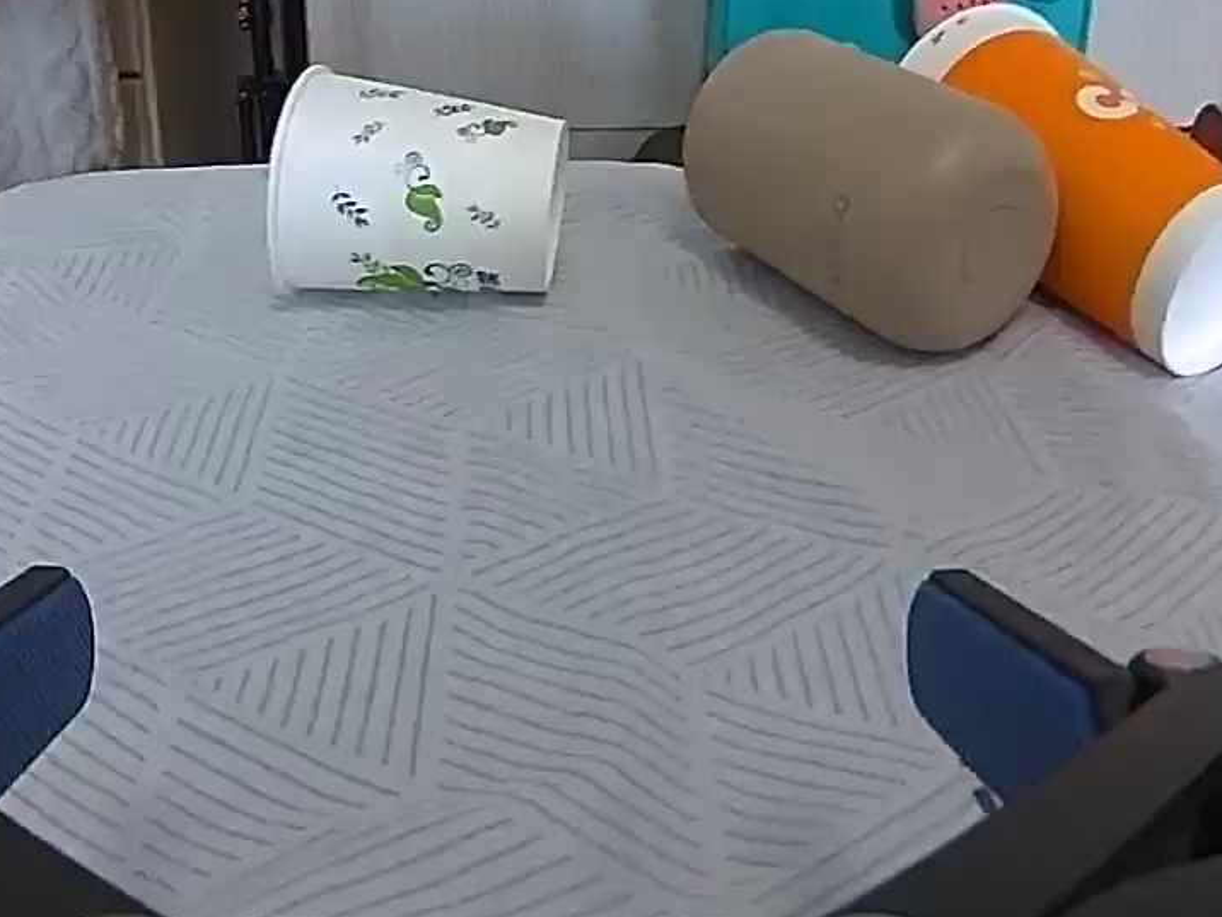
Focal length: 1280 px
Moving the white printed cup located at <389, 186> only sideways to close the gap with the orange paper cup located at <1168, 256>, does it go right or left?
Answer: Right.
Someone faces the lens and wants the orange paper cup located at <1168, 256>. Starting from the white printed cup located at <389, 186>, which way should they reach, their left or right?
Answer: Left.
